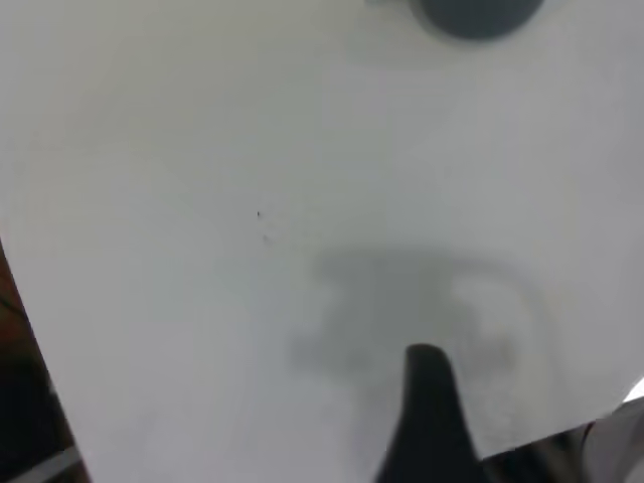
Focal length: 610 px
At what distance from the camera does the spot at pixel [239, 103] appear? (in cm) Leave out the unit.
49.3

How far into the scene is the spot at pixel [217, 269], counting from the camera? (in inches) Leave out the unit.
19.3

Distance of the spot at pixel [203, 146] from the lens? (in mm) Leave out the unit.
496

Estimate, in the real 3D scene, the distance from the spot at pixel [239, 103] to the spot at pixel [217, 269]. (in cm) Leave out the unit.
13.4

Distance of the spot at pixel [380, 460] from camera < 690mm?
yes

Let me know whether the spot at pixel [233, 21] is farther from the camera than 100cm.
no

